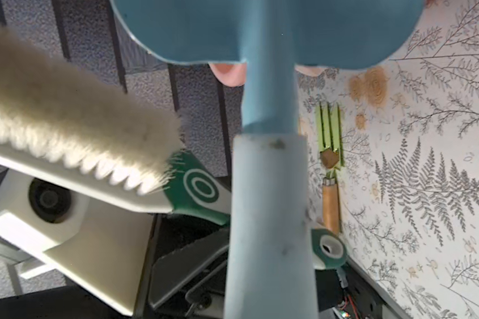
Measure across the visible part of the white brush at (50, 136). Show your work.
Physical span ≈ 3.5 cm
Opposite edges: (36, 176), (77, 67)
Apparent span = sqrt((77 - 36)^2 + (176 - 67)^2) = 116 px
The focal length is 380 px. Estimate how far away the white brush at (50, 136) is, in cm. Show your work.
Distance from the camera = focal length * physical span / apparent span = 380 * 3.5 / 116 = 11.5 cm
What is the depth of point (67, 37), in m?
0.670
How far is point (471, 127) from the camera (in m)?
0.315
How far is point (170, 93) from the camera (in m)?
0.754
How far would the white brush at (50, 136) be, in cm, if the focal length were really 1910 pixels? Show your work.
Distance from the camera = focal length * physical span / apparent span = 1910 * 3.5 / 116 = 57.6 cm
